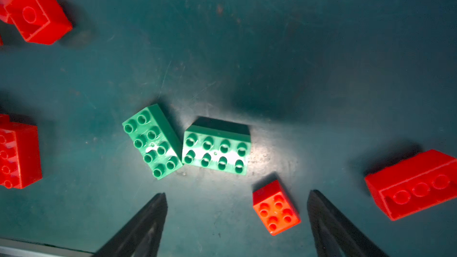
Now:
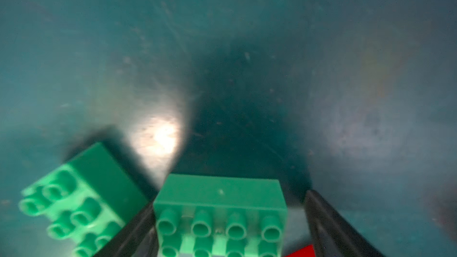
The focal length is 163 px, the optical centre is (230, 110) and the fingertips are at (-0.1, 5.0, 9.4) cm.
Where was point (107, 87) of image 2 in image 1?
[169, 76]
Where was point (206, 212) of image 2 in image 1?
[210, 138]
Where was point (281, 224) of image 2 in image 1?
[246, 148]
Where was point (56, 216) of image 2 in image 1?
[137, 135]
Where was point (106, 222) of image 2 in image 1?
[161, 141]
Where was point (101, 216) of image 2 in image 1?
[159, 137]
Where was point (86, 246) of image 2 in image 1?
[148, 153]
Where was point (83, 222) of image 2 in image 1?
[152, 138]
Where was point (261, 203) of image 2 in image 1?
[239, 139]
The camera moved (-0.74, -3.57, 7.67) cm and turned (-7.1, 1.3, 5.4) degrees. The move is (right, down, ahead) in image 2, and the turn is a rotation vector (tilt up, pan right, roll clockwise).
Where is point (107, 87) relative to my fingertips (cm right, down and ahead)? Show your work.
In image 1: (169, 76)
Lens distortion: small
Without the rotation = (169, 76) rotated by (7.1, -1.3, -5.4) degrees = (159, 60)
Parallax in x = 159 - 107 = 52 px
Pixels from centre = 159 - 230 = -71 px
Depth = (focal length * move right - pixels from centre * move ahead) / parallax = (163 * (-0.74) - (-71) * 7.67) / 52 = (-120.62 - (-544.57)) / 52 = 423.95 / 52 = 8.2 cm
Right of the camera = (x - centre x) * depth / focal length = (107 - 230) * 8.2 / 163 = -6.2 cm
Down from the camera = (y - centre y) * depth / focal length = (87 - 110) * 8.2 / 163 = -1.2 cm
Offset = (right, down, depth) - fingertips = (-6.2, -1.2, 8.2) - (-0.1, 5.0, 9.4) = (-6.1, -6.2, -1.2) cm
Between the fingers? no
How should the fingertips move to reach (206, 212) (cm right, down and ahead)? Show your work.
In image 1: (210, 138)
Lens distortion: small
Without the rotation = (210, 138) rotated by (7.1, -1.3, -5.4) degrees = (208, 120)
Parallax in y = 120 - 212 = -92 px
Pixels from centre = 120 - 110 = 10 px
Depth = (focal length * move down - pixels from centre * move ahead) / parallax = (163 * (-3.57) - 10 * 7.67) / (-92) = (-581.91 - 76.7) / (-92) = -658.61 / (-92) = 7.2 cm
Right of the camera: about -1.1 cm
Down from the camera: about 4.2 cm
Offset = (right, down, depth) - fingertips = (-1.1, 4.2, 7.2) - (-0.1, 5.0, 9.4) = (-1.0, -0.8, -2.2) cm
Between the fingers? maybe
